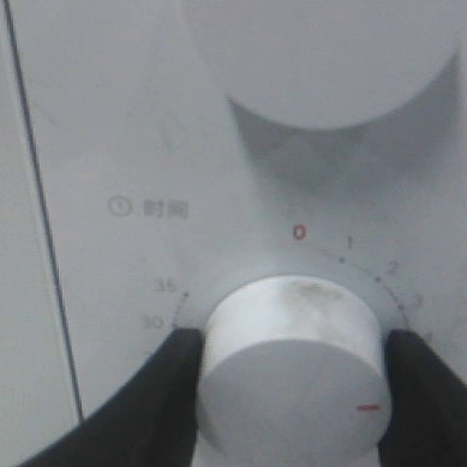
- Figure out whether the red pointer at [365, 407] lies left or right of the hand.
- right
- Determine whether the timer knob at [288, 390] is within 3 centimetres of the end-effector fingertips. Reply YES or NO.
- YES
